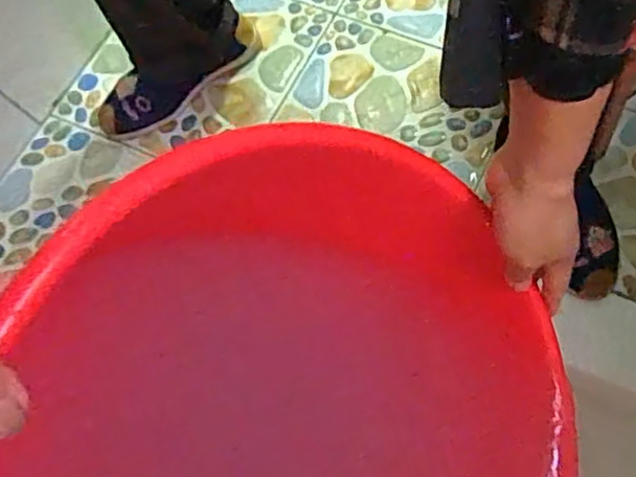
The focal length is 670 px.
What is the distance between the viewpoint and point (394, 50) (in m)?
0.949

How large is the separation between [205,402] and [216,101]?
1.964ft

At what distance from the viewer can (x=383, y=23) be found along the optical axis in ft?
3.169

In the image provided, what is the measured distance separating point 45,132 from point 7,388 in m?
0.816

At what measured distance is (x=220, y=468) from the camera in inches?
18.06

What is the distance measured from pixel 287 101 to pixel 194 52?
0.135 metres

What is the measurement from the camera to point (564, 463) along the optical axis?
0.496 m

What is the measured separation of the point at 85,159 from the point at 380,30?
444mm

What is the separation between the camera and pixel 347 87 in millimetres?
940

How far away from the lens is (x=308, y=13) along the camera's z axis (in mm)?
1007

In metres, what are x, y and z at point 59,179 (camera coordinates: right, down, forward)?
(-0.336, -0.083, 1.003)

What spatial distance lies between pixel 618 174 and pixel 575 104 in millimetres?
501

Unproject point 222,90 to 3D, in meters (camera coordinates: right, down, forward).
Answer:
(-0.126, -0.210, 0.986)

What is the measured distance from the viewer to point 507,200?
0.428m

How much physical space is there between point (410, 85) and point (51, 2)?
488 millimetres

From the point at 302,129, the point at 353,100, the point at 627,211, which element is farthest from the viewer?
the point at 353,100

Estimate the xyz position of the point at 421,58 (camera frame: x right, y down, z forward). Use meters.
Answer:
(0.149, -0.258, 0.932)

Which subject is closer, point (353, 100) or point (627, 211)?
point (627, 211)

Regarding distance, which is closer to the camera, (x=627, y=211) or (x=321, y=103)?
(x=627, y=211)

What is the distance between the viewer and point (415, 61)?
93.4cm

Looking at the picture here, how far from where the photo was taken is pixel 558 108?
361mm

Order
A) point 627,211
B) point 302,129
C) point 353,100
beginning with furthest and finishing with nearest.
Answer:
1. point 353,100
2. point 627,211
3. point 302,129

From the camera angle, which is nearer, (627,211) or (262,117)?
(627,211)
